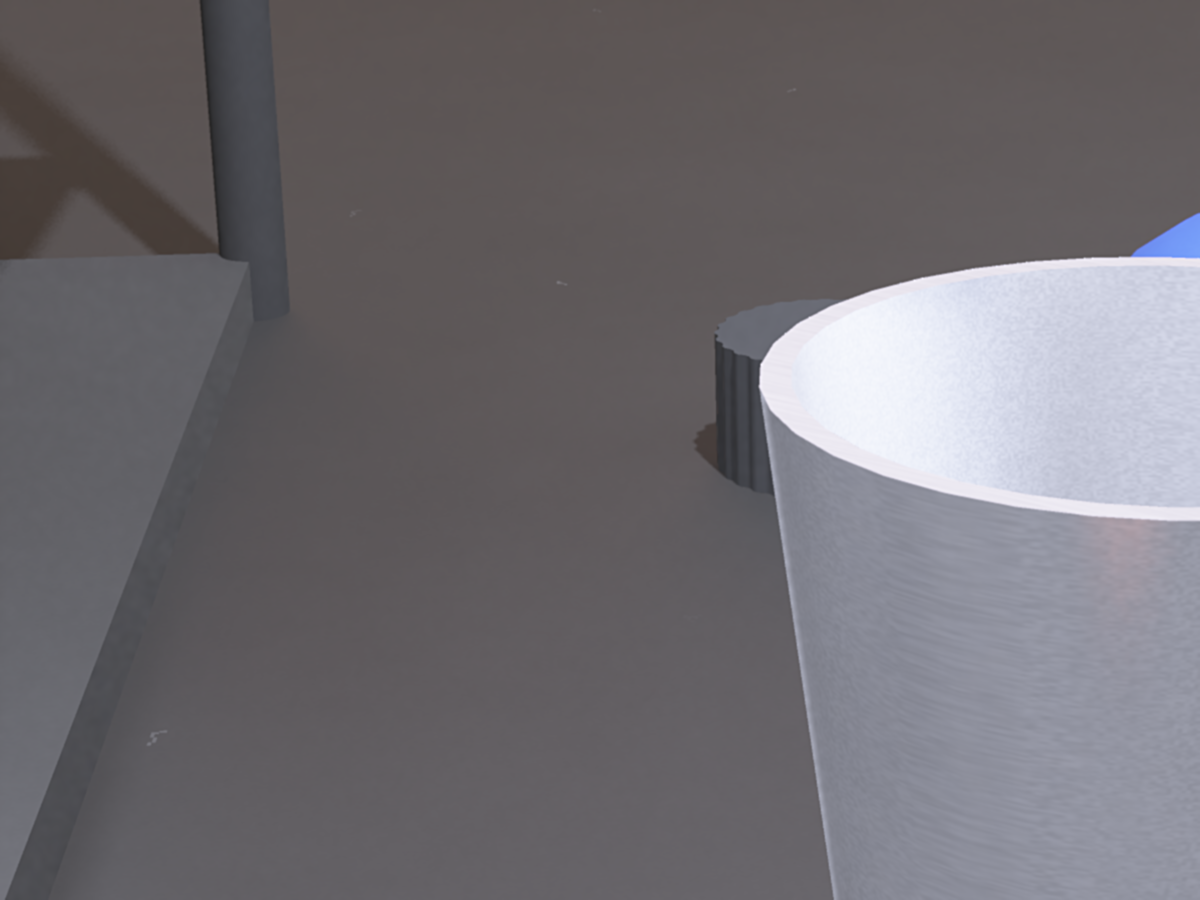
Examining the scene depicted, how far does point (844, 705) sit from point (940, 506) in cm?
3.0

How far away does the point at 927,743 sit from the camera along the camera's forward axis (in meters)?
0.272

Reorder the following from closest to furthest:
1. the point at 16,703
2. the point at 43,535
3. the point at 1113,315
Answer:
the point at 1113,315
the point at 16,703
the point at 43,535

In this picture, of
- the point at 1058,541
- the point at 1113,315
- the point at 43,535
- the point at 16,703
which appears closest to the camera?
the point at 1058,541

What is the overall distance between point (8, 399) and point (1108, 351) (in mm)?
272

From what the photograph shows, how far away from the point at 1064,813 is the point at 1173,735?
0.013 metres

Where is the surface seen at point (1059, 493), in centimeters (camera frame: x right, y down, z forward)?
(4.9, 0.5, 32.4)

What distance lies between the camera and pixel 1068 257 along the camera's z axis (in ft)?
2.128

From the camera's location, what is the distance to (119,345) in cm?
56.9

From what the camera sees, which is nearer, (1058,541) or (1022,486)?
(1058,541)

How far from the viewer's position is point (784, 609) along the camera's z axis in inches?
18.63

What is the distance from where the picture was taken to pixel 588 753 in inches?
16.80

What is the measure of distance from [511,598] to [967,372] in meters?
0.174

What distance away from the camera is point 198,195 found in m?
0.720

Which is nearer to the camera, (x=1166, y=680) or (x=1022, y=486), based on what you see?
(x=1166, y=680)

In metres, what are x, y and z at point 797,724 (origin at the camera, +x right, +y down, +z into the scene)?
(0.028, 0.039, 0.434)

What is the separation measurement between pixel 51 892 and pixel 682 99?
440mm

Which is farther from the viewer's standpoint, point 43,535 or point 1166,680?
point 43,535

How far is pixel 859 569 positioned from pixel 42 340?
1.086 feet

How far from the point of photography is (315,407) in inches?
22.50

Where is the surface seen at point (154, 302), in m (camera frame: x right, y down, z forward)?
(-0.087, -0.029, 0.595)

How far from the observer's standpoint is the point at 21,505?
0.491 meters

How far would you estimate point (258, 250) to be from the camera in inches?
24.37
